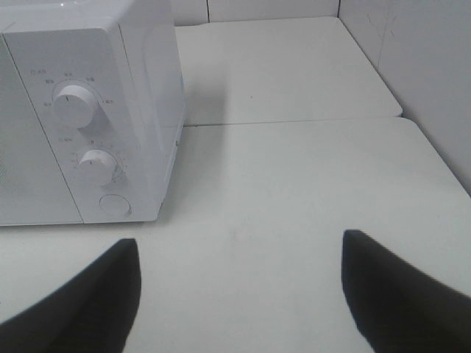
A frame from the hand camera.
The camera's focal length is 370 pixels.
Input: A person stands in front of the camera, facing it. Which of their hands, right or left, is nearer to the power knob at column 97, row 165?
Output: Right.
Input: Does the left side of the frame lie nearer to the round button at column 76, row 104 than the right side does?
Output: Yes.
Input: Should a person facing the camera turn right to look at the power knob?
Output: Yes.
